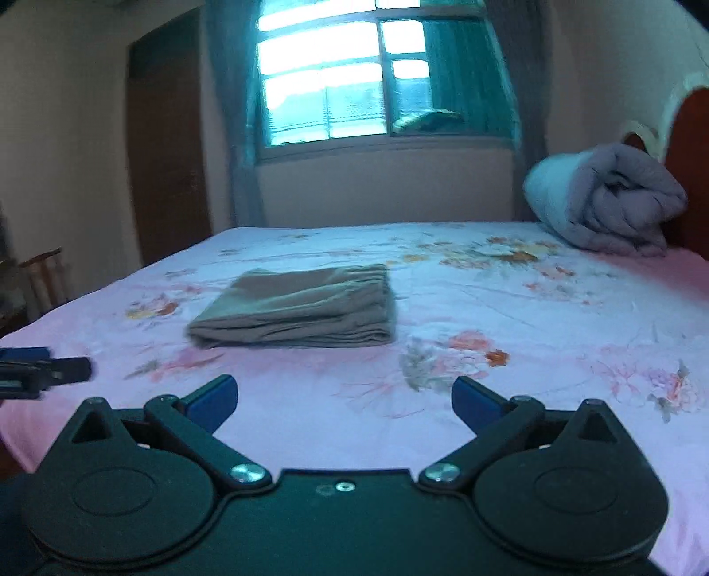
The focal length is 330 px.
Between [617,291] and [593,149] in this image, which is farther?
[593,149]

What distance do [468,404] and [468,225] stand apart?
125.8cm

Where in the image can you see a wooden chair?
(44, 275)

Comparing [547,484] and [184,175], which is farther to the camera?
[184,175]

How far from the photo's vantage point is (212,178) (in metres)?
1.914

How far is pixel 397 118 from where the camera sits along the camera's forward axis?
1786 mm

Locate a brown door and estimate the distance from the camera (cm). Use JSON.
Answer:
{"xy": [168, 146], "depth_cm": 190.0}

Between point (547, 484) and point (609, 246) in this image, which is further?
point (609, 246)

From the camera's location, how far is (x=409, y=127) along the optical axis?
1.845m

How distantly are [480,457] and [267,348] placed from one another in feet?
1.285

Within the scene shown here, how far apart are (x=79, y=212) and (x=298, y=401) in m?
2.444

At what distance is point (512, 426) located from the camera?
0.073 meters

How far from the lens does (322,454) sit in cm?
24.9

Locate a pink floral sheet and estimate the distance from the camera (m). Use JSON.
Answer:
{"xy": [531, 319], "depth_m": 0.433}

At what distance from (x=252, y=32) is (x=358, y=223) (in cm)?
143.5

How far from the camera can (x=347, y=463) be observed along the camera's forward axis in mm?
238

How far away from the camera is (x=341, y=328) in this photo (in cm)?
42.7

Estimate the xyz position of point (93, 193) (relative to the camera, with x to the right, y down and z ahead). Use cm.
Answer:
(-189.9, -79.7, 178.7)

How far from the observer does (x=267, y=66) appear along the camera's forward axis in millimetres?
1743

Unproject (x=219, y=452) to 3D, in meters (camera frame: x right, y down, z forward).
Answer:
(-0.029, 0.034, 0.064)
